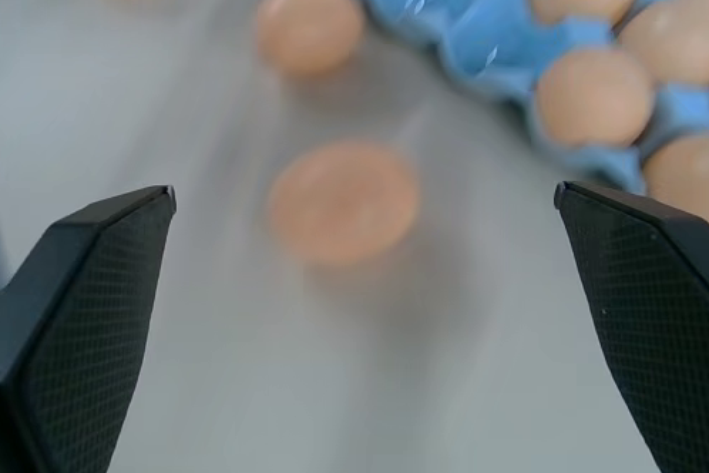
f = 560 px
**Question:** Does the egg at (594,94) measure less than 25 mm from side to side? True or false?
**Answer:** False

